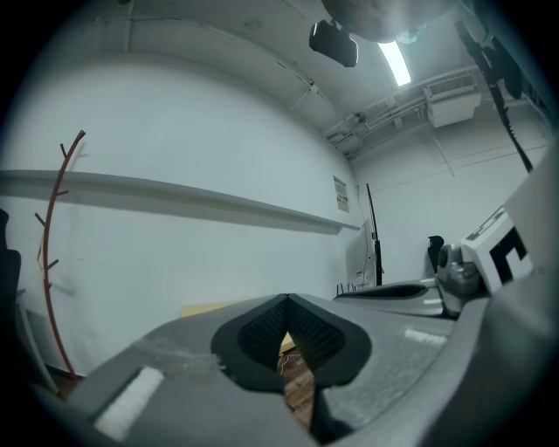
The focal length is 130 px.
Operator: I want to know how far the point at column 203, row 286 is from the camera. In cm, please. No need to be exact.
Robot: 76 centimetres
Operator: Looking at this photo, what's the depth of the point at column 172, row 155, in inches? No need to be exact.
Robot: 25 inches
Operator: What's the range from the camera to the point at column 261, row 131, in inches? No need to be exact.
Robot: 44 inches
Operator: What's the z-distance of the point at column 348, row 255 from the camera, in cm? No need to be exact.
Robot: 173 centimetres
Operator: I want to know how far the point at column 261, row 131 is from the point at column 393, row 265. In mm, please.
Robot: 2466 millimetres
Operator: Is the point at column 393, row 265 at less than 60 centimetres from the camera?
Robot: nope
